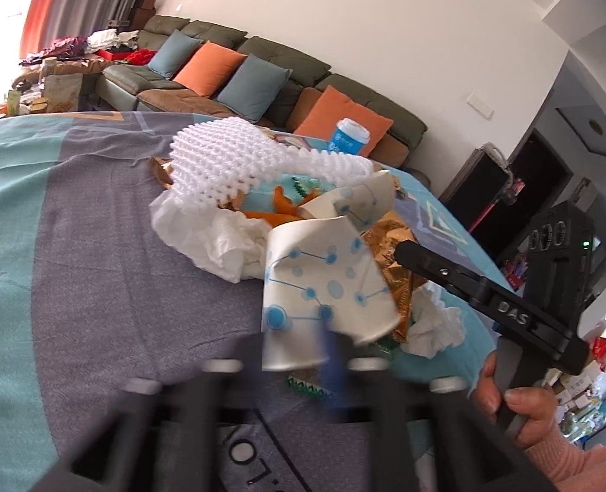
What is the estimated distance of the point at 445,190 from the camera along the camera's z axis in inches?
58.19

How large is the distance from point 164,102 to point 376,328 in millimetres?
1522

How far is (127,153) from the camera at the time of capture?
0.20m

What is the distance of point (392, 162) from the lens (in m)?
1.31

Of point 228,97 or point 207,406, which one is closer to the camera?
point 207,406

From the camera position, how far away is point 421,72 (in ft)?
4.17

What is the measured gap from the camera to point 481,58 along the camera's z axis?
1.04 m

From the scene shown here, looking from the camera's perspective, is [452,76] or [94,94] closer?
[452,76]

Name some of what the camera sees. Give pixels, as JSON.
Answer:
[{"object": "tablecloth", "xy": [53, 248]}]

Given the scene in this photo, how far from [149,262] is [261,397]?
10.2 centimetres

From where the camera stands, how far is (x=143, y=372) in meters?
0.10

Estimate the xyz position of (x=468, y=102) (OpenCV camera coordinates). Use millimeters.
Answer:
(1028, -880, 1230)

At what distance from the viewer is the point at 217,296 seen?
0.497ft

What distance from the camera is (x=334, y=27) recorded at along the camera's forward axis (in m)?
1.35

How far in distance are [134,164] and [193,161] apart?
0.10 m

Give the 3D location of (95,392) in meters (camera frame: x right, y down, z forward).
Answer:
(-0.091, 0.065, 0.077)

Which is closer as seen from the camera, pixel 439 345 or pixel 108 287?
pixel 108 287

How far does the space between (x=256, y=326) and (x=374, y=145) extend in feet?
4.21
